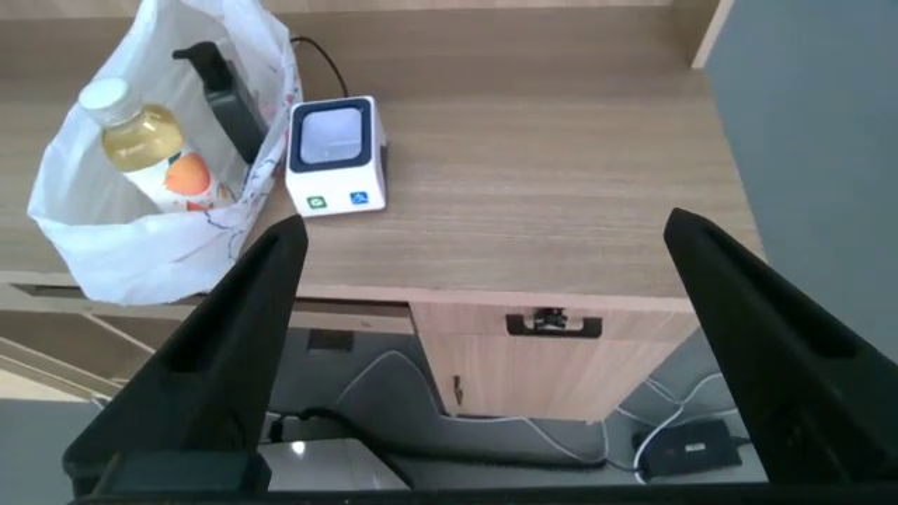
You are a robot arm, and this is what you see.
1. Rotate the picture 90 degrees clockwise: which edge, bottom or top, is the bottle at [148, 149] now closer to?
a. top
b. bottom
a
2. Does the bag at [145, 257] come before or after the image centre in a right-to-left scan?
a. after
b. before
a
